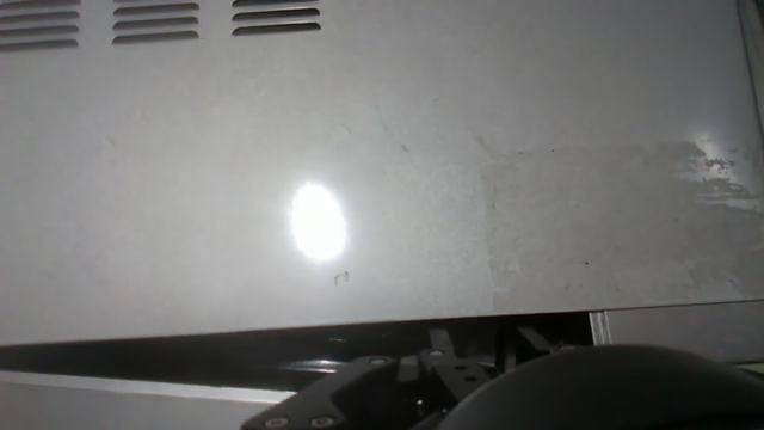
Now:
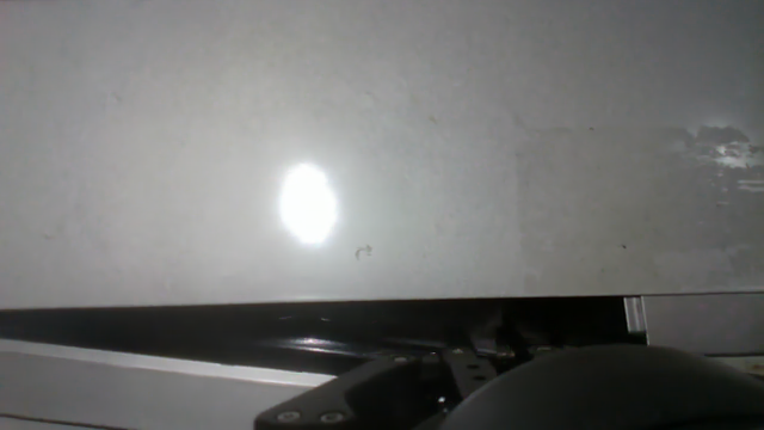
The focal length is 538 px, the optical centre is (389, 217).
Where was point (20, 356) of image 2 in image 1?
[29, 387]
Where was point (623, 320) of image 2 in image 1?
[590, 334]
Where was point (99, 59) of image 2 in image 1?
[90, 106]
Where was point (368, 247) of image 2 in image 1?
[345, 273]
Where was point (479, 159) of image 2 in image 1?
[448, 185]
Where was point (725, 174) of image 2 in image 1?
[683, 189]
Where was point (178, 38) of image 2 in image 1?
[162, 83]
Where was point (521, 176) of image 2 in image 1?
[487, 200]
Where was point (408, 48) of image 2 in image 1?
[378, 82]
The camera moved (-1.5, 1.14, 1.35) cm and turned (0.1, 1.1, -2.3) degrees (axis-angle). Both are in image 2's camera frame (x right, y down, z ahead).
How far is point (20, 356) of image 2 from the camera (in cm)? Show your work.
Same point in image 1: (29, 387)
Lens distortion: small
Corrected for the turn = (29, 387) rotated by (-0.1, -1.1, 2.3) degrees = (7, 375)
Shift in y = 375 - 356 = 19 px
Pixels from centre = 375 - 217 = 158 px
Depth = (focal length × move down - pixels from centre × move ahead) / shift = (538 × 1.14 - 158 × 1.35) / 19 = (613.32 - 213.3) / 19 = 400.02 / 19 = 21.1 cm
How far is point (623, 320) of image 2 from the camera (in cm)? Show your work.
Same point in image 1: (590, 334)
Lens distortion: small
Corrected for the turn = (590, 334) rotated by (-0.1, -1.1, 2.3) degrees = (574, 342)
Shift in x = 574 - 623 = -49 px
Pixels from centre = 574 - 389 = 185 px
Depth = (focal length × move right - pixels from centre × move ahead) / shift = (538 × (-1.5) - 185 × 1.35) / (-49) = (-807 - 249.75) / (-49) = -1056.75 / (-49) = 21.6 cm
